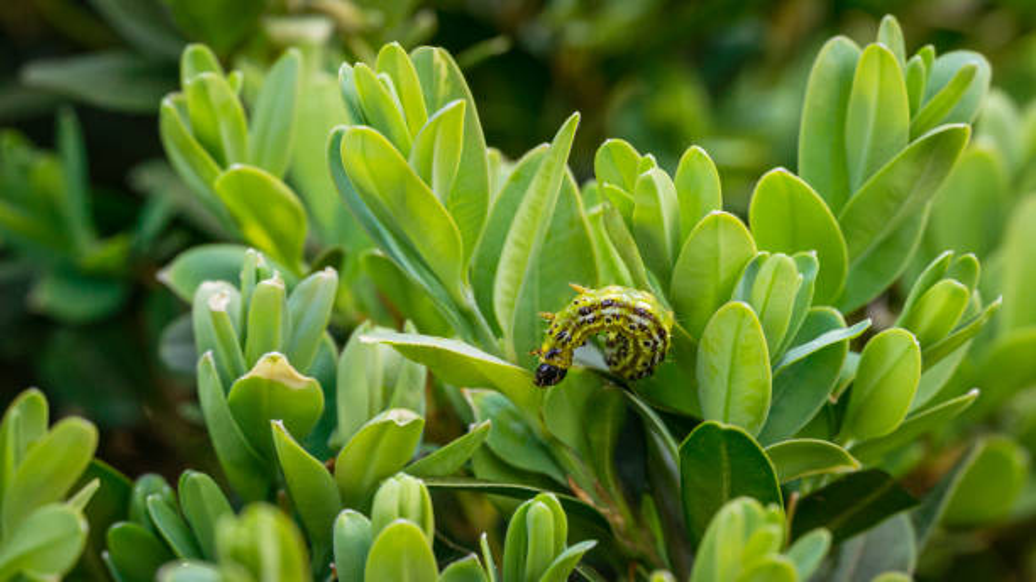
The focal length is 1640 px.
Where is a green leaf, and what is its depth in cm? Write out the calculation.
Pixel: (530, 232)
Edges: (508, 351), (569, 117)
Size in the image = sqrt((569 - 508)^2 + (351 - 117)^2) = 242 px
Physical size: about 2.2 cm
Distance = focal length * physical size / size in the image = 1640 * 2.2 / 242 = 14.9 cm
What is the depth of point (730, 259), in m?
0.14
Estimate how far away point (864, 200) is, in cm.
15.6
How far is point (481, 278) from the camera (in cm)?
15.7
